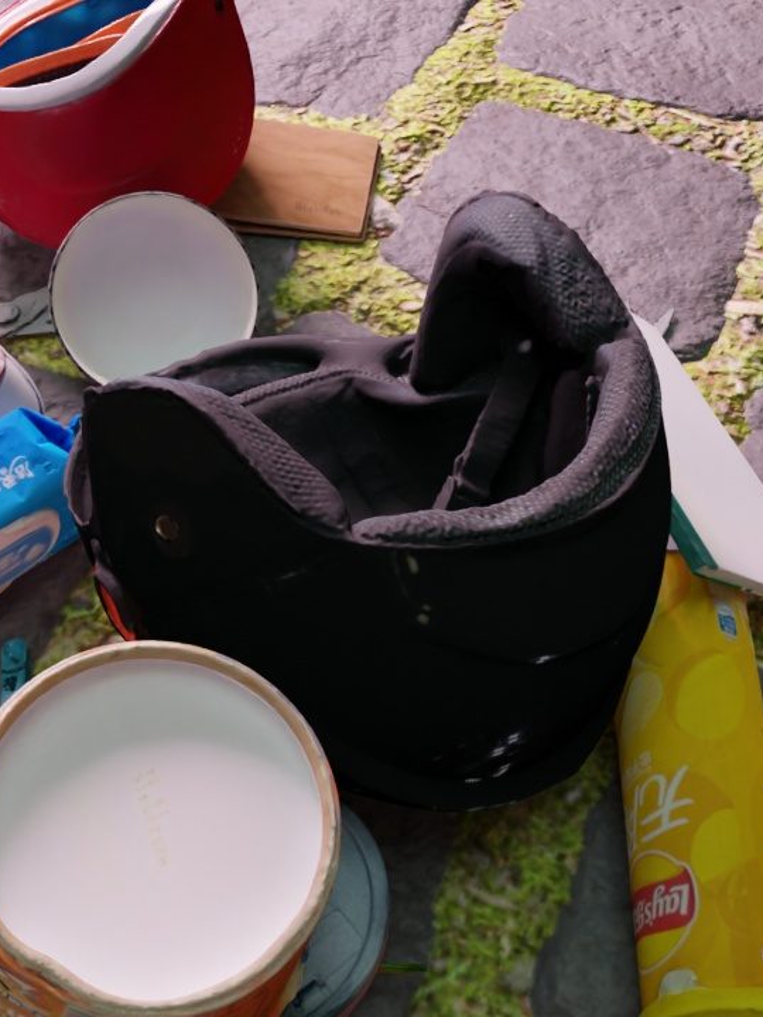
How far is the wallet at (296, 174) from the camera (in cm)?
86.6
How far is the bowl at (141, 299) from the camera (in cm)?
74.8
